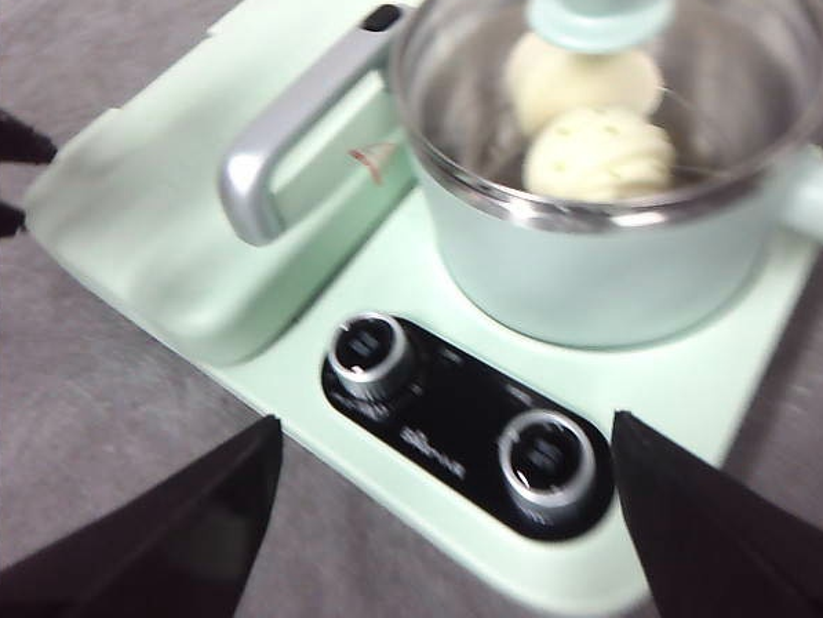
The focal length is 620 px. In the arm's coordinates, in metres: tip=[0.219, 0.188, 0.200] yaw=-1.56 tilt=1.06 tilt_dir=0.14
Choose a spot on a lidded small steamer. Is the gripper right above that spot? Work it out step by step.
Lidded small steamer: at (598, 265)
Where the gripper would land: (519, 585)
Error right in the image ≈ 0.041 m
Error up in the image ≈ 0.085 m
Image right, in the arm's axes = (cos(yaw), sin(yaw)) = (cos(-1.56), sin(-1.56)) = (0.011, -1.000)
Image up, in the arm's axes = (-sin(yaw), cos(yaw)) = (1.000, 0.011)
Move = error right × image right + error up × image up = 0.041 × (0.011, -1.000) + 0.085 × (1.000, 0.011) = (0.085, -0.040) m
New position = tip + move = (0.219, 0.188) + (0.085, -0.040) = (0.304, 0.148) m
Length of the move = √(0.085² + (-0.040)²) = 0.094 m
Lined up (within 0.02 m)? 0.094 ≥ 0.02, so no
